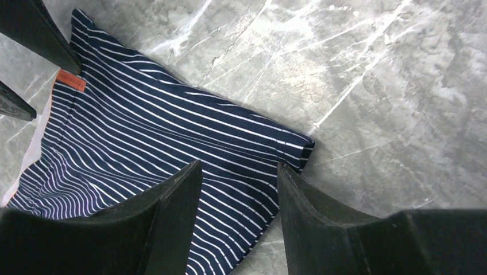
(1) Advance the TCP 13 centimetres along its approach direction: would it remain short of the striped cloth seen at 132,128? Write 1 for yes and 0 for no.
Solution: 0
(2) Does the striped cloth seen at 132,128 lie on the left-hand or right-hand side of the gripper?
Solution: left
